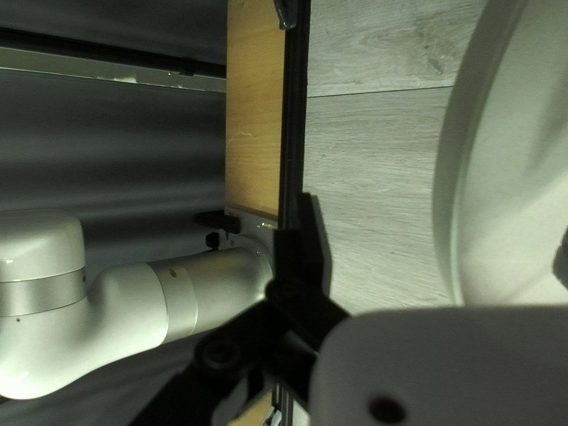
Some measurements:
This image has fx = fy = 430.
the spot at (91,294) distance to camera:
42.9cm
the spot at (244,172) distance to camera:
58.8cm
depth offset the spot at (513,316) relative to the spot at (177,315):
-40.4cm
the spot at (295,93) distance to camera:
49.6cm
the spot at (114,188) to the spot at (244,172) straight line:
27.9cm
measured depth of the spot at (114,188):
73.3cm
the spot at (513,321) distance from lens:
7.9cm
